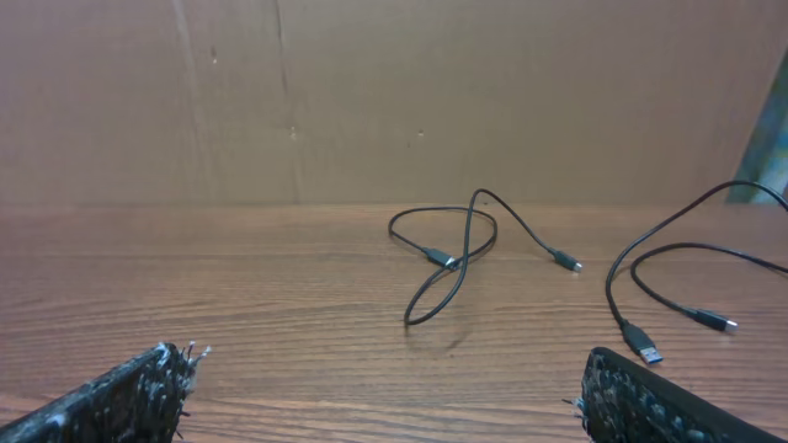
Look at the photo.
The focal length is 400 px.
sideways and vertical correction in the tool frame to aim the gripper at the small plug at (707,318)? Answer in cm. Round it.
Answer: right: 29 cm and down: 17 cm
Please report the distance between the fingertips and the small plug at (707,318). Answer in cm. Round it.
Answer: 41 cm
